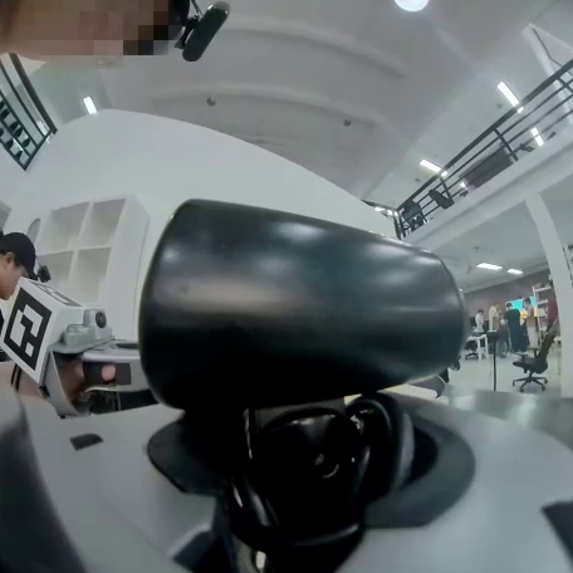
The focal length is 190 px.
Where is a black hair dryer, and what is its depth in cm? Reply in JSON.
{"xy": [300, 311], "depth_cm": 6.1}
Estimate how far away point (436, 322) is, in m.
0.079
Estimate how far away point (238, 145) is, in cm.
126.7
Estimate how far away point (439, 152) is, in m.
3.053
